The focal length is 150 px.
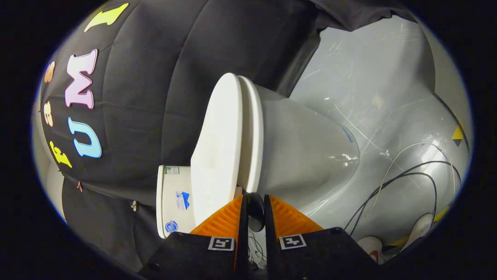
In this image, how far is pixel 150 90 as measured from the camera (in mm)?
528

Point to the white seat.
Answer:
(253, 135)

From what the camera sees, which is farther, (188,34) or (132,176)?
(132,176)

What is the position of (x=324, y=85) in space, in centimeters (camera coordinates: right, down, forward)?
(31.7, -26.2, 53.8)

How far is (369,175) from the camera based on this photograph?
34.3 cm

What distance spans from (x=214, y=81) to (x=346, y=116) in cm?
55.0

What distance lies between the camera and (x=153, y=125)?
0.642 meters

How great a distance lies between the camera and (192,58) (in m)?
0.497

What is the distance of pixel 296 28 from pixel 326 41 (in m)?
0.168

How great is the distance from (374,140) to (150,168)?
1145 mm

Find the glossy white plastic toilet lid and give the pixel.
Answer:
(218, 149)

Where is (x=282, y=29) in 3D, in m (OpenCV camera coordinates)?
(0.143, -0.565, 0.491)

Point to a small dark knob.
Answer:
(256, 211)

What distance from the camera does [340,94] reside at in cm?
47.0

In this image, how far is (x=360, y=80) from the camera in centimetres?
38.9

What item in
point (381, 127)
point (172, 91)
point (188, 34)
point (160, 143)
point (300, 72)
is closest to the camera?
point (381, 127)

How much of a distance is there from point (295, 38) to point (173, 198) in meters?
0.920

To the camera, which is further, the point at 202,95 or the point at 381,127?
the point at 202,95

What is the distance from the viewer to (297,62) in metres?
0.621

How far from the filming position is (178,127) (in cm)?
70.1
